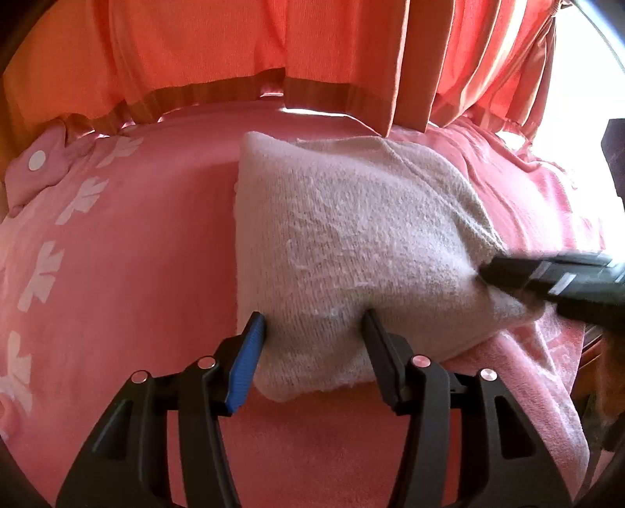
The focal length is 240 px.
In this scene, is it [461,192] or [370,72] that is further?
[370,72]

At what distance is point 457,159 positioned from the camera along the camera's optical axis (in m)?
0.379

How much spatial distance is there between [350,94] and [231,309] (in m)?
0.456

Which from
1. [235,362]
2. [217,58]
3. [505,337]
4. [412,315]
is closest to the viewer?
[235,362]

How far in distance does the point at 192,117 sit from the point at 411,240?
48.5cm

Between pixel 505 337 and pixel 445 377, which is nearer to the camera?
pixel 445 377

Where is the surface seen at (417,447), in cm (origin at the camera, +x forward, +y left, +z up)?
(4.1, -2.6, -4.5)

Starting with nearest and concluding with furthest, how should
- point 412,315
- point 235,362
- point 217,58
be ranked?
point 235,362 < point 412,315 < point 217,58

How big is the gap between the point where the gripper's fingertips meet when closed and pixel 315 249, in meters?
0.040

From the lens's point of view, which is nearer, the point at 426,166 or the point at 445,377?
the point at 445,377

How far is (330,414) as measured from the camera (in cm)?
14.0

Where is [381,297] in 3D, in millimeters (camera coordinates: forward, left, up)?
(120, -37, -21)

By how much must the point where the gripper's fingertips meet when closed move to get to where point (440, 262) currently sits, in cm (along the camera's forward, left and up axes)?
(0.5, -8.2, 3.2)

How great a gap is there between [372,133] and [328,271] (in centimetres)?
38.3

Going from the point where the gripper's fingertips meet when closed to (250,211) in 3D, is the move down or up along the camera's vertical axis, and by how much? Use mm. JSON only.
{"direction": "up", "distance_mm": 66}

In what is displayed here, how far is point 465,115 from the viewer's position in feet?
1.792

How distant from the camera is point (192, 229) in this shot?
0.230 m

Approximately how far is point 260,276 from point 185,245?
129mm

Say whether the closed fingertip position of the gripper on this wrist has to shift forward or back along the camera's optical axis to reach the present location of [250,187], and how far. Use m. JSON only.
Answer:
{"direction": "forward", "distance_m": 0.045}

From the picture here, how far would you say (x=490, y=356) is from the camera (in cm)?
15.8

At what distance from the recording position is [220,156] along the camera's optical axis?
31.8 cm

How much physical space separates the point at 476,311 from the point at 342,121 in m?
0.428

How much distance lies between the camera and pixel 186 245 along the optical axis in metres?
0.217

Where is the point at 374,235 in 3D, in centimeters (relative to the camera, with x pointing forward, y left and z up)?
(14.1, -3.9, 1.3)

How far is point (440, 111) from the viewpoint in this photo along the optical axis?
47.5 cm

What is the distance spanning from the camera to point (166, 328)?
0.544 feet

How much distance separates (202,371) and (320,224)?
0.102m
